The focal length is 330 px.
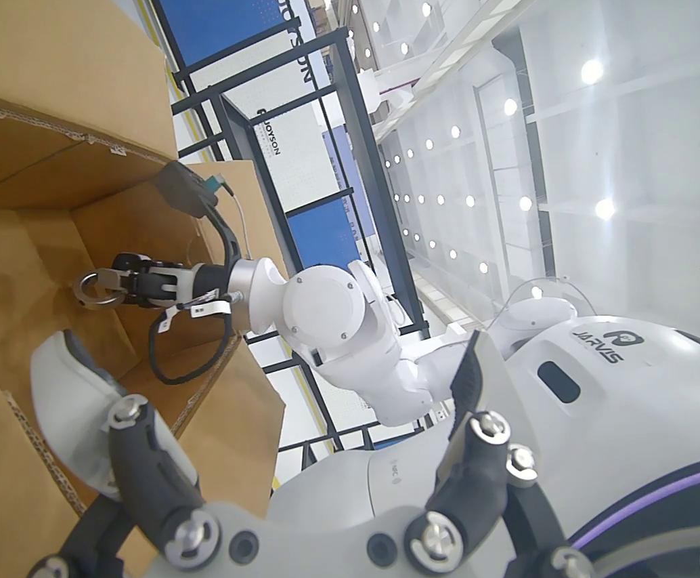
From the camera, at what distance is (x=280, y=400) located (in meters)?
0.461

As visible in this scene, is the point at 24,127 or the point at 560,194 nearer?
the point at 24,127

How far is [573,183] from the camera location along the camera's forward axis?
490.6cm

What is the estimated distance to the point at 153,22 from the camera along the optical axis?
2.455m

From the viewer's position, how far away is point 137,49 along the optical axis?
11.98 inches

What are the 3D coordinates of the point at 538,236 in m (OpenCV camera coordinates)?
(3.007, -0.836, 5.537)

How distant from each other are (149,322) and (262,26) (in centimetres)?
312.9

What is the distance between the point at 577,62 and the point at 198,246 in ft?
18.976

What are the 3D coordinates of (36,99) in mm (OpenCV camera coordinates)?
(-187, -116, 173)

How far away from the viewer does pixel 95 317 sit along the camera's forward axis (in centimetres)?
36.1

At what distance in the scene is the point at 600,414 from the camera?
30.9 cm

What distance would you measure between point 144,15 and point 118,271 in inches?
124.01

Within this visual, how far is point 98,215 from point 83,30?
21.7 centimetres

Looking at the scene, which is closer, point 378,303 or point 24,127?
point 24,127

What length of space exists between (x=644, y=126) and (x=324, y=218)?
166.96 inches

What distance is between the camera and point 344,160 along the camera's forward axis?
9.963 feet

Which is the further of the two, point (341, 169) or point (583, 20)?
point (583, 20)

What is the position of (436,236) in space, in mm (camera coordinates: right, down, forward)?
(1809, -1095, 7140)

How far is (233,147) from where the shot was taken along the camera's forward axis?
858 mm

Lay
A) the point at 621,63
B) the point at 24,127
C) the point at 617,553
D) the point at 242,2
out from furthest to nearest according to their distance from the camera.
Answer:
the point at 621,63 > the point at 242,2 > the point at 617,553 > the point at 24,127

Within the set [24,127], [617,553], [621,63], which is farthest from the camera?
[621,63]

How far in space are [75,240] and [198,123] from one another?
3.061 meters

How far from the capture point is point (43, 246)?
1.044ft
